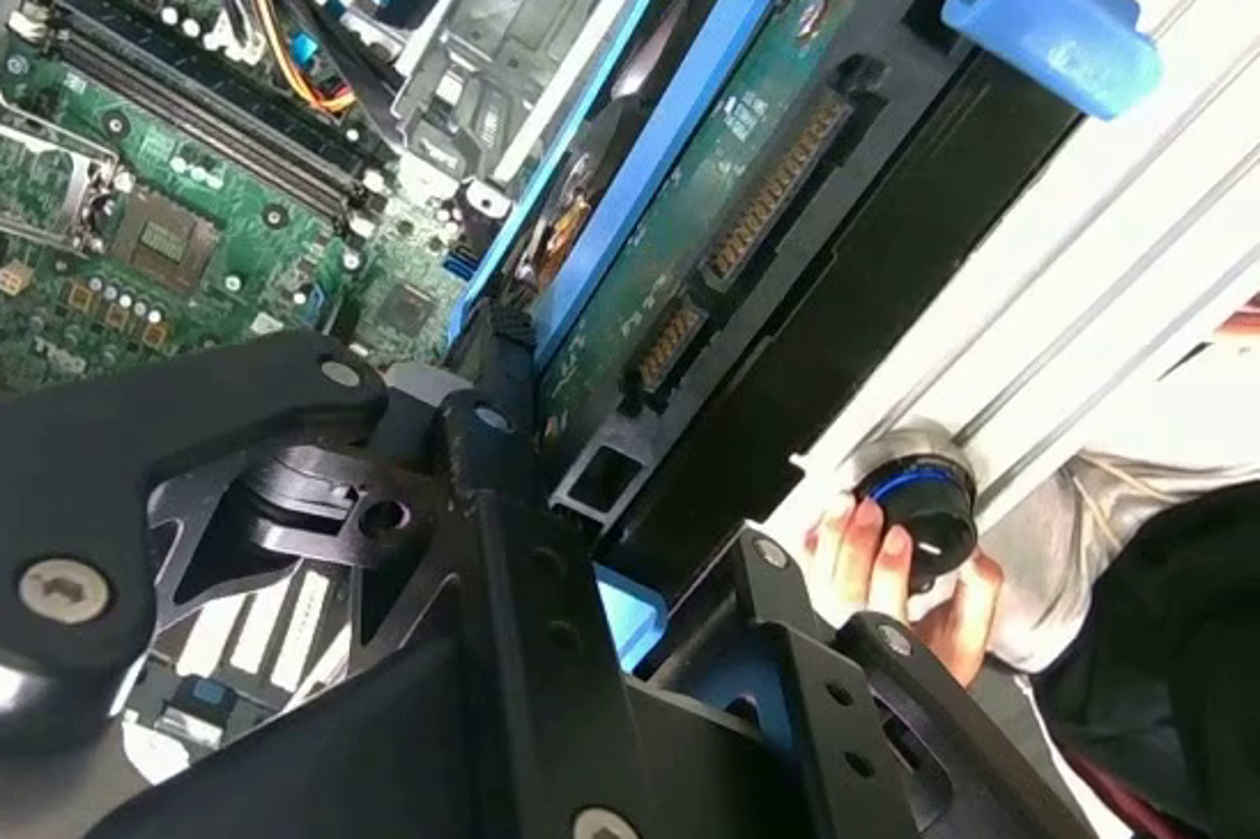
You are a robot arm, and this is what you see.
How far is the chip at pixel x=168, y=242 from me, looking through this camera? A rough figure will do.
41 centimetres.
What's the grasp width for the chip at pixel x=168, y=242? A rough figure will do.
4 centimetres.
